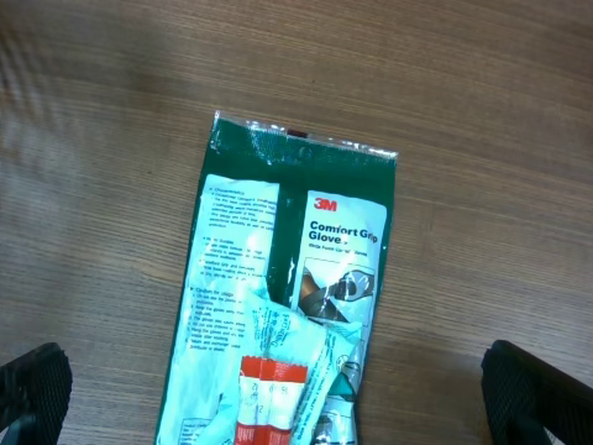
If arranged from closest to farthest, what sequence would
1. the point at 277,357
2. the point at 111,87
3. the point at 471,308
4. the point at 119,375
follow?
1. the point at 277,357
2. the point at 119,375
3. the point at 111,87
4. the point at 471,308

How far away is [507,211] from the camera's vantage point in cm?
31.9

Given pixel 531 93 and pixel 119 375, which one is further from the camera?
pixel 531 93

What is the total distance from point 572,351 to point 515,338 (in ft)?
0.157

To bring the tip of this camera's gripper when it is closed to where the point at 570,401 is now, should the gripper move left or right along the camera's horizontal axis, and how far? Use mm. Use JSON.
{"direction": "right", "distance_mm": 53}

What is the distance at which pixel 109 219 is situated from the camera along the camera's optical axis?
10.37 inches

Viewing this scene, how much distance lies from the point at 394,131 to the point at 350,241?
0.100m

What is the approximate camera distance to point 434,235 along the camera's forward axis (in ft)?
0.999

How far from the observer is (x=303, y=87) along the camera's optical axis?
30.5 cm

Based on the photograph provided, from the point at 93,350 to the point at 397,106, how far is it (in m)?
0.278

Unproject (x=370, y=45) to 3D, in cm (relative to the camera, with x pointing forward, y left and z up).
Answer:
(32.2, -5.8, 14.2)

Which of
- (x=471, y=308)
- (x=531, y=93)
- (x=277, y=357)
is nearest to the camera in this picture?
(x=277, y=357)

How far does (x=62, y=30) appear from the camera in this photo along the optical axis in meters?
0.279

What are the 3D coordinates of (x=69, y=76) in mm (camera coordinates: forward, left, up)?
(274, 160, 103)

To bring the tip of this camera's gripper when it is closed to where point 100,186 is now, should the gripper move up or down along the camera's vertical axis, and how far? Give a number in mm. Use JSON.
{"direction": "up", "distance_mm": 59}

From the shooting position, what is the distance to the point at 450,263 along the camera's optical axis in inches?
11.92

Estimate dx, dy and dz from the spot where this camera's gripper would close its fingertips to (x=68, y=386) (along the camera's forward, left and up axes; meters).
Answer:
(-0.003, 0.049, -0.005)

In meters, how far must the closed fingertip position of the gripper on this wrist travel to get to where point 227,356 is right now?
0.164

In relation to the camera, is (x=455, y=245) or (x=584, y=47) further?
(x=584, y=47)

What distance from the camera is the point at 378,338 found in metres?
0.284

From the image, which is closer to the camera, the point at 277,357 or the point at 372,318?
the point at 277,357

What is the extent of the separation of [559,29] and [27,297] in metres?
0.471

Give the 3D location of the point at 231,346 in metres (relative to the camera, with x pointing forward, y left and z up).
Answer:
(0.248, 0.041, -0.077)

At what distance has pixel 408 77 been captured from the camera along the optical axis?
1.062 ft

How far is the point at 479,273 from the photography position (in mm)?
306

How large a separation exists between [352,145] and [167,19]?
0.550 feet

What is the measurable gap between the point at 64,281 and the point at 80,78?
142 millimetres
